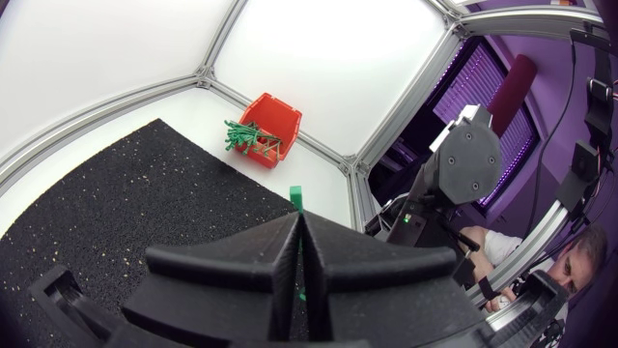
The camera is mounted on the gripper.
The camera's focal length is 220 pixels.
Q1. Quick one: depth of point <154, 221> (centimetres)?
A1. 27.6 cm

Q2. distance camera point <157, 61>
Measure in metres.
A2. 0.488 m

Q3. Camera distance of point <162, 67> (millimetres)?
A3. 525 mm

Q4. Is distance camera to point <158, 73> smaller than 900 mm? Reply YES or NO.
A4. YES

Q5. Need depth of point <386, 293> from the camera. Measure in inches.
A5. 1.4 in

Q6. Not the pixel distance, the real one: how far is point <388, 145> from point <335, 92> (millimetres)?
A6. 285 mm

